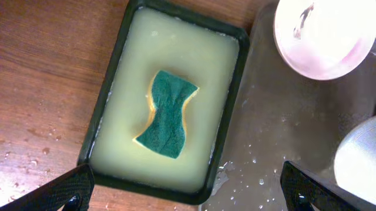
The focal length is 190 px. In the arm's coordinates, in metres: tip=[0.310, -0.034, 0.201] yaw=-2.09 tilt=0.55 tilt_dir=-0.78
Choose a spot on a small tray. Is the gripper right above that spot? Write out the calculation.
Small tray: pixel (226, 123)
Where the gripper would land: (166, 136)
Error right in the picture ≈ 0.101 m
Error up in the picture ≈ 0.019 m
Picture right, in the arm's axes = (cos(yaw), sin(yaw)) = (cos(-2.09), sin(-2.09)) = (-0.496, -0.868)
Picture up, in the arm's axes = (-sin(yaw), cos(yaw)) = (0.868, -0.496)
Move = error right · picture right + error up · picture up = 0.101 · (-0.496, -0.868) + 0.019 · (0.868, -0.496) = (-0.034, -0.097) m
Target = tip + move = (0.310, -0.034) + (-0.034, -0.097) = (0.276, -0.131) m
Distance to move = √((-0.034)² + (-0.097)²) = 0.103 m
Lined up (within 0.02 m)? 0.103 ≥ 0.02, so no
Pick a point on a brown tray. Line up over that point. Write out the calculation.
Brown tray: pixel (270, 158)
Where the gripper would land: (166, 136)
Error right in the picture ≈ 0.182 m
Error up in the picture ≈ -0.041 m
Picture right, in the arm's axes = (cos(yaw), sin(yaw)) = (cos(-2.09), sin(-2.09)) = (-0.496, -0.868)
Picture up, in the arm's axes = (-sin(yaw), cos(yaw)) = (0.868, -0.496)
Move = error right · picture right + error up · picture up = 0.182 · (-0.496, -0.868) + (-0.041) · (0.868, -0.496) = (-0.126, -0.138) m
Target = tip + move = (0.310, -0.034) + (-0.126, -0.138) = (0.184, -0.172) m
Distance to move = √((-0.126)² + (-0.138)²) = 0.187 m
Already lined up (within 0.02 m)? 0.187 ≥ 0.02, so no
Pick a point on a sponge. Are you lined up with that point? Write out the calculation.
Sponge: pixel (167, 114)
Where the gripper would land: (166, 136)
Error right in the picture ≈ 0.000 m
Error up in the picture ≈ 0.034 m
Picture right, in the arm's axes = (cos(yaw), sin(yaw)) = (cos(-2.09), sin(-2.09)) = (-0.496, -0.868)
Picture up, in the arm's axes = (-sin(yaw), cos(yaw)) = (0.868, -0.496)
Move = error right · picture right + error up · picture up = 0.000 · (-0.496, -0.868) + 0.034 · (0.868, -0.496) = (0.030, -0.017) m
Target = tip + move = (0.310, -0.034) + (0.030, -0.017) = (0.340, -0.051) m
Distance to move = √(0.030² + (-0.017)²) = 0.034 m
Lined up (within 0.02 m)? 0.034 ≥ 0.02, so no
